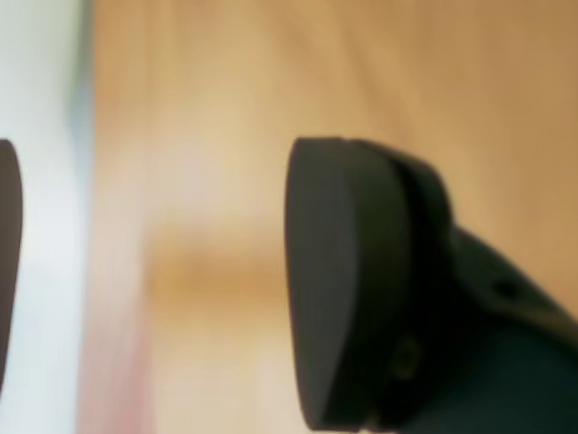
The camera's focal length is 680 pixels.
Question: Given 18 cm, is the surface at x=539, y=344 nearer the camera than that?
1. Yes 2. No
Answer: 1

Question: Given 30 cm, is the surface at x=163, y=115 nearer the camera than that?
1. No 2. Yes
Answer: 2

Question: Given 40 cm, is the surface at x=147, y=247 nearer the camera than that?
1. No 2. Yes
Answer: 2

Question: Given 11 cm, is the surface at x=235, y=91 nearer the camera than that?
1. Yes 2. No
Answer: 2

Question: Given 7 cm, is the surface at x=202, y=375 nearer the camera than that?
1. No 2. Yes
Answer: 1

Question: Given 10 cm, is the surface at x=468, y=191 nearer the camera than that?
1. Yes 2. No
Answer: 2

